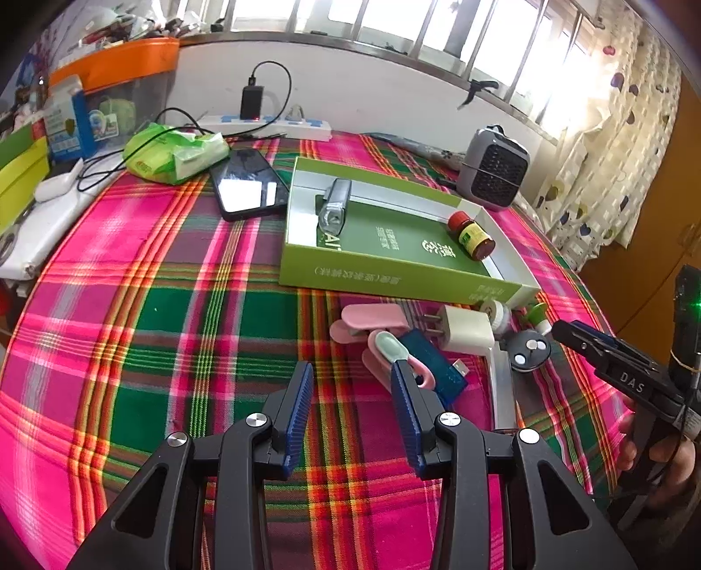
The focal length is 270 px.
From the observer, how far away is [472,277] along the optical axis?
18.7cm

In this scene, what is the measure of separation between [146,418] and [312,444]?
9.2cm

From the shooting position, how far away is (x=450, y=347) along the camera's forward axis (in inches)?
6.86

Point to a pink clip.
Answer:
(373,318)

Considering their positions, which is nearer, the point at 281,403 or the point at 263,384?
the point at 281,403

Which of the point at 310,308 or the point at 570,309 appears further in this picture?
the point at 570,309

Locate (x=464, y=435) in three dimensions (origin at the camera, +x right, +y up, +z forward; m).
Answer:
(0.034, -0.041, 0.068)

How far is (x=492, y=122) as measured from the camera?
1.665 ft

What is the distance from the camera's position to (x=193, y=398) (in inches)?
4.72

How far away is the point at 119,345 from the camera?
0.399ft

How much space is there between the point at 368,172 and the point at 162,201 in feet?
0.722

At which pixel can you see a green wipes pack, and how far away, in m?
(175, 154), 0.210 m

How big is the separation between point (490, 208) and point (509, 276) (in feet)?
0.660

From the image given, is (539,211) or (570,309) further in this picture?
(539,211)

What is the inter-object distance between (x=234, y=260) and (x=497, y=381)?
0.212m

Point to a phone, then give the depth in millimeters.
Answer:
(250, 184), 251 millimeters

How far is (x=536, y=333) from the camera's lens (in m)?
0.188

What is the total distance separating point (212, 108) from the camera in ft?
1.402

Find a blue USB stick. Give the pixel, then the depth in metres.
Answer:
[434, 364], 0.157 metres

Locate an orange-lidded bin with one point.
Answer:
(118,66)

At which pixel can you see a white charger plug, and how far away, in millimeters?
(465, 329), 174 millimeters

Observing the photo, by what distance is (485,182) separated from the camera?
0.359 metres

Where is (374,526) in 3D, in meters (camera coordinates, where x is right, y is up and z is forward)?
(0.012, -0.113, 0.098)
